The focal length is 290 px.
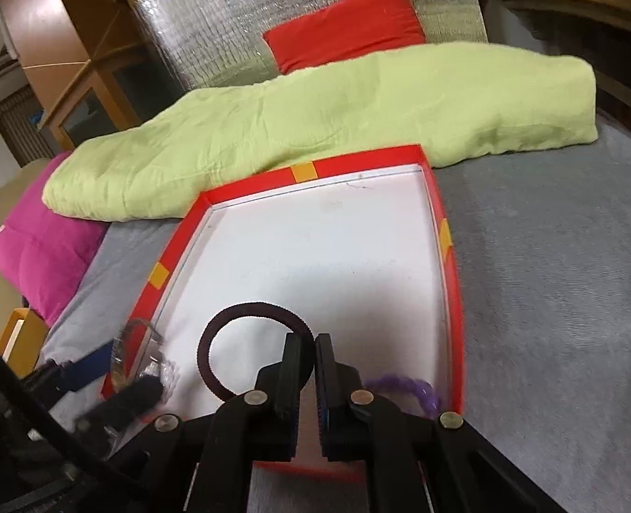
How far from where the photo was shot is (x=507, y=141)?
237 mm

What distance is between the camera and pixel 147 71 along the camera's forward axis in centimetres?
72.4

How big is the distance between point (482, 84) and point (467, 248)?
0.616 ft

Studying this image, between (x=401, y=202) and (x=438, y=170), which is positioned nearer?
(x=401, y=202)

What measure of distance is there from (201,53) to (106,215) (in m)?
0.694

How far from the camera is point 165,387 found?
19.3 cm

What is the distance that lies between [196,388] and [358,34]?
30.57 inches

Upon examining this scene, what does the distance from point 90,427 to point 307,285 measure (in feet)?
0.560

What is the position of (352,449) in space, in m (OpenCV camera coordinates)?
(0.011, 0.053, 0.067)

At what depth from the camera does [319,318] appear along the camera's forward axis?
19.0 centimetres

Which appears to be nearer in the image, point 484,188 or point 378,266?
point 378,266

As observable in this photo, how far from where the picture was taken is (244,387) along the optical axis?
0.172 m

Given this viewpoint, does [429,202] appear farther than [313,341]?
Yes

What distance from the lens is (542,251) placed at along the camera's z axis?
0.543 feet

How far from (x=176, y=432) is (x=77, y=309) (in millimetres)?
441

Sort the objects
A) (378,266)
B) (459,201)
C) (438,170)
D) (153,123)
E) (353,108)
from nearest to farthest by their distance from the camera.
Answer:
(378,266)
(459,201)
(438,170)
(353,108)
(153,123)

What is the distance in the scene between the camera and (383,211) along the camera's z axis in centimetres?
24.1

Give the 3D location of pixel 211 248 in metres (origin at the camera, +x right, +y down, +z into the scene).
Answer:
(-0.112, -0.010, 0.298)

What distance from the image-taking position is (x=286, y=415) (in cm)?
7.3

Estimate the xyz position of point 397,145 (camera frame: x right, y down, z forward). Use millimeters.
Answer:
(84, -112, 269)

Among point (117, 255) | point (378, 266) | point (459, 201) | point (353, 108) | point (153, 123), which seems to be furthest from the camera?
point (153, 123)

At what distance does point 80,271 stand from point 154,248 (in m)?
0.232

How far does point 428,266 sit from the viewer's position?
187 mm
